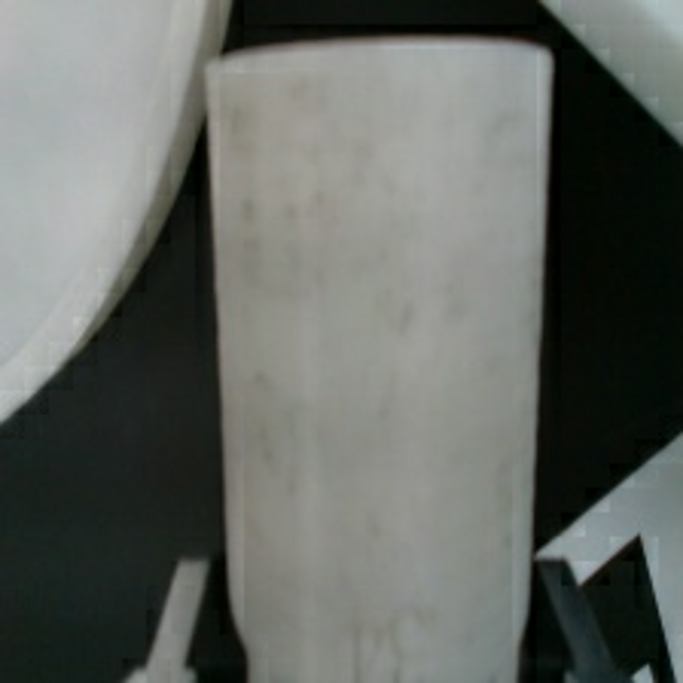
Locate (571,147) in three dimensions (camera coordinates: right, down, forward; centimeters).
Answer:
(5.7, -2.7, 12.2)

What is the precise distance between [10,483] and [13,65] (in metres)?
0.066

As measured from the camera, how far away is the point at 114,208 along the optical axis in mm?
106

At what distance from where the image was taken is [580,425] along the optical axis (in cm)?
13.2

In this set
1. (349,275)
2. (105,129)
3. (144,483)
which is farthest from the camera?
(144,483)

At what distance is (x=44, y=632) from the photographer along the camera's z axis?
0.145 metres

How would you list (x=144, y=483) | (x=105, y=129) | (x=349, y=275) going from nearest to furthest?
(x=349, y=275) < (x=105, y=129) < (x=144, y=483)

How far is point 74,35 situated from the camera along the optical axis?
0.114 meters

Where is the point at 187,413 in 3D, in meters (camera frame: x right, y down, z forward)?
(-0.044, 0.012, 0.133)

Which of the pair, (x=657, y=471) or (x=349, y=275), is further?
(x=657, y=471)

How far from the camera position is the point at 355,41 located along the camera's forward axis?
0.387ft

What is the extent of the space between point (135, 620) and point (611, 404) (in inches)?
5.51

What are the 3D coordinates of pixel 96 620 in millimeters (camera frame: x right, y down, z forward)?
(-74, 48, 144)

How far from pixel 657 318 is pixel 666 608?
0.050 meters

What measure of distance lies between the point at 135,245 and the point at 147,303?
2.1 centimetres

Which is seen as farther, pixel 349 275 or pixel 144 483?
pixel 144 483

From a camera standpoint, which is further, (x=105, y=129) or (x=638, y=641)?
(x=638, y=641)

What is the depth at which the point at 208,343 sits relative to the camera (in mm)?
131

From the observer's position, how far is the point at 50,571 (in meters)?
0.141

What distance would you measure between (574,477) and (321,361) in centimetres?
10.4

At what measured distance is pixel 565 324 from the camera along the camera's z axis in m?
0.128

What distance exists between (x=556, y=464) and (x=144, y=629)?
0.122 m

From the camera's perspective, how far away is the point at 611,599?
0.460ft
